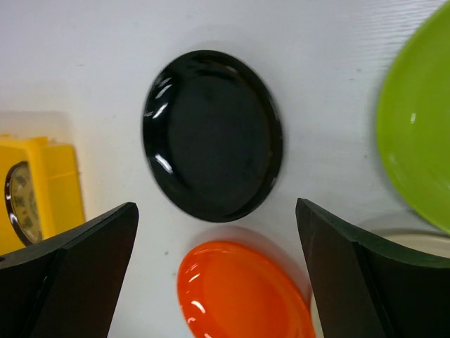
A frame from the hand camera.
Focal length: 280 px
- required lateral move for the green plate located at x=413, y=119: Right.
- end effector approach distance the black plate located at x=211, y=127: 11.3 cm.
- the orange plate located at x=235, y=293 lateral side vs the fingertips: Right.
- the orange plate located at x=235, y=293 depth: 28.2 cm.
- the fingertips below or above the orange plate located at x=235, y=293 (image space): Above.
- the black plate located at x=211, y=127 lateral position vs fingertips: Left 0.7 cm.
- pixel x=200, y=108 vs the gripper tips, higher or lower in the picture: Higher.
